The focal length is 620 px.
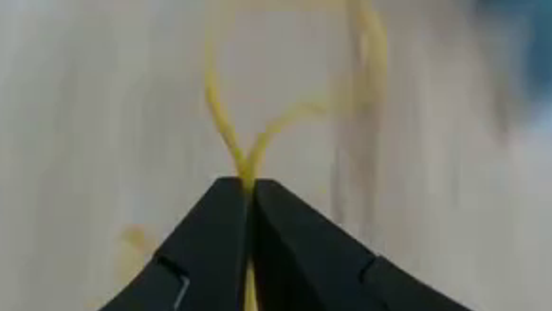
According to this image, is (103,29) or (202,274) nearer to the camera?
(202,274)

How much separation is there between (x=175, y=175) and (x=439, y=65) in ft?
0.446

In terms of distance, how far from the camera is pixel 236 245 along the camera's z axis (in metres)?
0.079

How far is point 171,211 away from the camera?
0.228 metres

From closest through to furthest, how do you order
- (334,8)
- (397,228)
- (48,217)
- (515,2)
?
(48,217), (397,228), (334,8), (515,2)

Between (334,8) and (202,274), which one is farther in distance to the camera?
(334,8)

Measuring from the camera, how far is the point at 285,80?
10.35 inches

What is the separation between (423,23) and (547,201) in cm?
9.6

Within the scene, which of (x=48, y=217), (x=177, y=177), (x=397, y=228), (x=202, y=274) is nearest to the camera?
(x=202, y=274)

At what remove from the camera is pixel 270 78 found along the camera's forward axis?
0.854ft

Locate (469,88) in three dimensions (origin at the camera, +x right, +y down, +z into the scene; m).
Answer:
(0.087, -0.031, 0.292)

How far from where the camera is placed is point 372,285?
71mm

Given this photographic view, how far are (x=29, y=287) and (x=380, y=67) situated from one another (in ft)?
0.566

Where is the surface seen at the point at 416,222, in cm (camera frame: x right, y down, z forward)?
(5.6, 2.7, 26.0)

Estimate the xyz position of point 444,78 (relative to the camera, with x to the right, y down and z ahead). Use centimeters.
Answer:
(7.6, -3.6, 28.9)

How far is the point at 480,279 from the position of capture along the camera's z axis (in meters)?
0.260

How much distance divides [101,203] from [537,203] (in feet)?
0.608

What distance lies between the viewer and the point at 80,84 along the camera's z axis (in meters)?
0.233

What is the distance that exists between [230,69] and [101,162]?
0.067m

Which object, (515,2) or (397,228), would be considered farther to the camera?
(515,2)

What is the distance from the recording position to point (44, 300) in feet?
0.668

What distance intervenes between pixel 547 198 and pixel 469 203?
3.9 centimetres

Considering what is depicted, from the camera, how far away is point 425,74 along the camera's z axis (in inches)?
11.29
